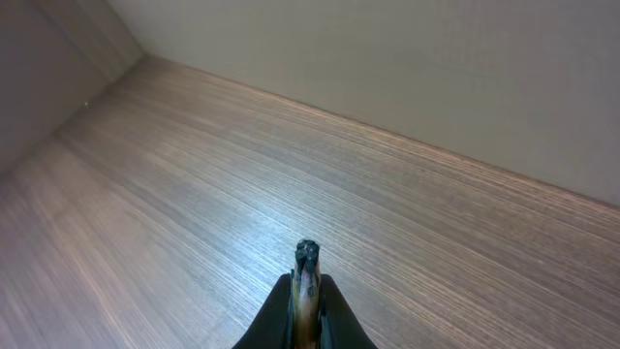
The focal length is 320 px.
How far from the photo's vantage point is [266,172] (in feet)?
1.38

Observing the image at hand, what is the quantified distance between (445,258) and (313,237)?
0.442ft

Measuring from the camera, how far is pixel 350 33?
0.31 metres

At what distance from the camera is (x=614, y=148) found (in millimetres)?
239

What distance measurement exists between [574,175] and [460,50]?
15.7cm

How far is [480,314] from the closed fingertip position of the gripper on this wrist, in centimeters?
23.8

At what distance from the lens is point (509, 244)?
286 mm

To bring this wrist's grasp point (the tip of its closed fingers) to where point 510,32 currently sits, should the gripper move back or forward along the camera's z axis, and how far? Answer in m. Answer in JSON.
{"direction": "forward", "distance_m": 0.124}

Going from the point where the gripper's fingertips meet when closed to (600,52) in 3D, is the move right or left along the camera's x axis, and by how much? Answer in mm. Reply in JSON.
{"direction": "right", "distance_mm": 185}

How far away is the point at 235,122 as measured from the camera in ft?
1.64

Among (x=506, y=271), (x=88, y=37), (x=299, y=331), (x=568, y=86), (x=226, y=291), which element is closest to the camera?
(x=299, y=331)

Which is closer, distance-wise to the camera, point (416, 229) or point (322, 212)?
point (416, 229)

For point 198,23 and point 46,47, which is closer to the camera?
point 198,23

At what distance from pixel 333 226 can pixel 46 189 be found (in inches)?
21.00

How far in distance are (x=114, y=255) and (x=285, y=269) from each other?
9.78 inches

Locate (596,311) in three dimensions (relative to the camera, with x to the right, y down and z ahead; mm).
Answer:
(225, 107, 242)

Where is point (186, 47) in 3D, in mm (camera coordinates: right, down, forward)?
(-224, -235, 582)

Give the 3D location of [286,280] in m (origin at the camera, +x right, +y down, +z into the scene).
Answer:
(-0.006, 0.029, 0.087)

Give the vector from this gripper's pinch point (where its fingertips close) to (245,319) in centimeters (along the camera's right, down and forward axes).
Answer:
(-6.2, 11.3, 22.4)

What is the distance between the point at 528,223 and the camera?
0.954 ft

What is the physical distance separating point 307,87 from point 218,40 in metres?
0.17

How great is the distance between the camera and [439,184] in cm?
33.9

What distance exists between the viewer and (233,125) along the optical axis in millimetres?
498

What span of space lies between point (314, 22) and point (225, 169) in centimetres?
23.0

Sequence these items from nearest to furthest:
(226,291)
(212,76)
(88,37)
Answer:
(226,291) → (212,76) → (88,37)

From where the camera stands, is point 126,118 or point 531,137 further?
point 126,118

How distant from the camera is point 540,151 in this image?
282 millimetres
